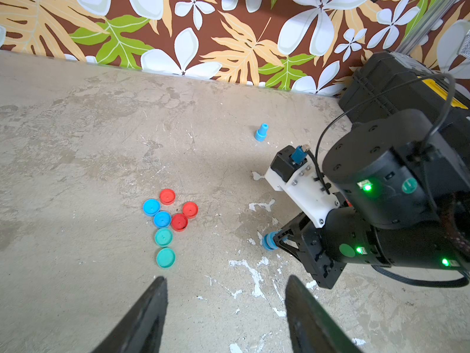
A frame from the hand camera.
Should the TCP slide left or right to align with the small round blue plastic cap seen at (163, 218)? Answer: left
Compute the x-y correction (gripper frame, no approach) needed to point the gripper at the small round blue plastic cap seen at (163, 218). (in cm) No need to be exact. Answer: 10 centimeters to the left and 11 centimeters down
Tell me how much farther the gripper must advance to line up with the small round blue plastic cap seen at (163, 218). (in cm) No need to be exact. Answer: about 19 centimeters
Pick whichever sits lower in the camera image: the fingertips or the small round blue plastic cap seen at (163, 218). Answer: the fingertips
